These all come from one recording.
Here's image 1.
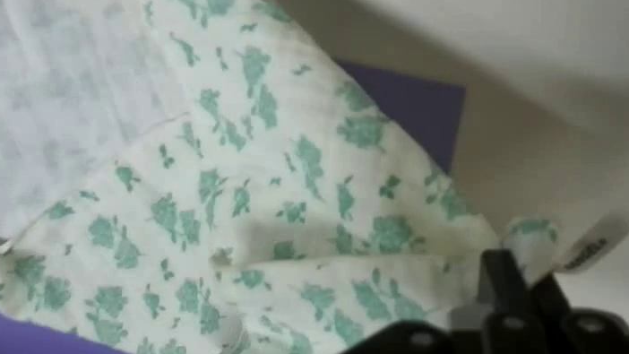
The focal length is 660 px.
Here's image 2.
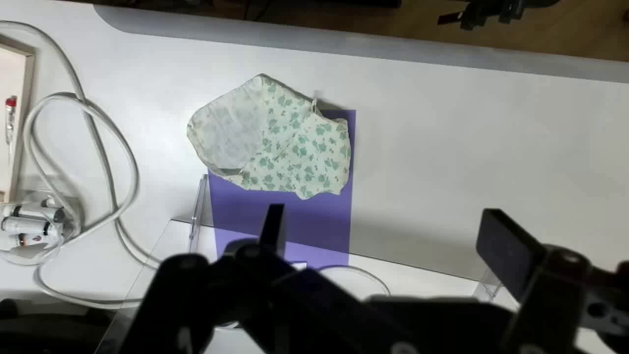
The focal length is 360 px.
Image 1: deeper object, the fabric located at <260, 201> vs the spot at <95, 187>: the spot at <95, 187>
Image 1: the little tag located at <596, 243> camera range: 30.6 centimetres
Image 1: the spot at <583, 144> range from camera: 30.2 centimetres
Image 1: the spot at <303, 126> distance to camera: 23.6 centimetres
